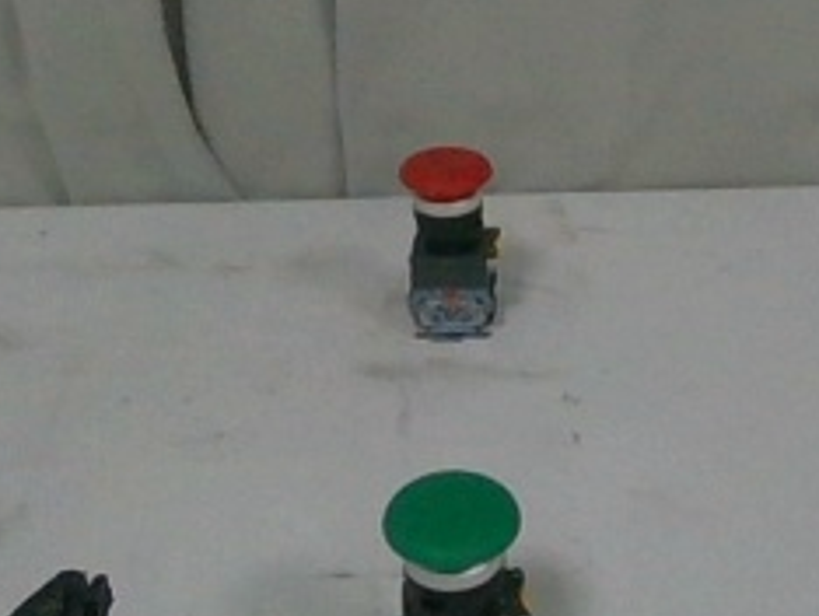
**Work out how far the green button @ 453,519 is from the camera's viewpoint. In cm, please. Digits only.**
38.0

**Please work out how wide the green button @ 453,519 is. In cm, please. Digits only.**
3.7

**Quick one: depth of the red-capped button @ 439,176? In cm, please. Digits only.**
56.8

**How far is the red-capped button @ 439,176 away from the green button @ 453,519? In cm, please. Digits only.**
21.6

